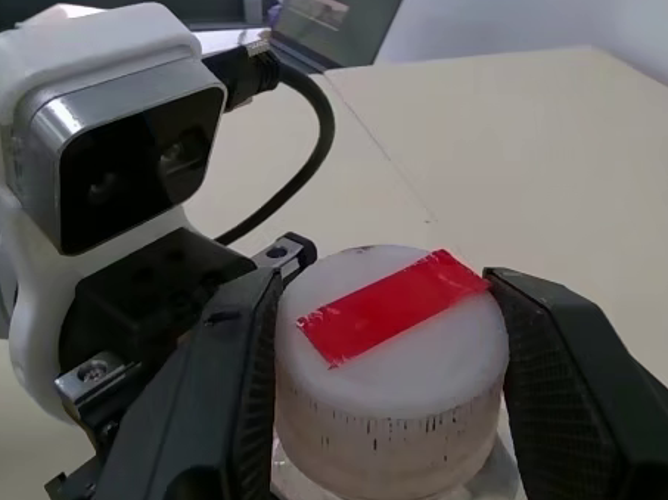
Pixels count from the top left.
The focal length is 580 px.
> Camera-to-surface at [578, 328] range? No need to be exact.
approximately 8 cm
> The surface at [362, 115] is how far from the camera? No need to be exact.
approximately 59 cm
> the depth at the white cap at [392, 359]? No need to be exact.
approximately 9 cm
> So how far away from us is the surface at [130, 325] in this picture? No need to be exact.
approximately 14 cm
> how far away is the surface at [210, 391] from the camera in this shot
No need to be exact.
approximately 7 cm
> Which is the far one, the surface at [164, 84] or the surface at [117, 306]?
the surface at [117, 306]
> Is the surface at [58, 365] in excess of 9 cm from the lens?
yes
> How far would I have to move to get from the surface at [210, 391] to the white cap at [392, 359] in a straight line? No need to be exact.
approximately 3 cm
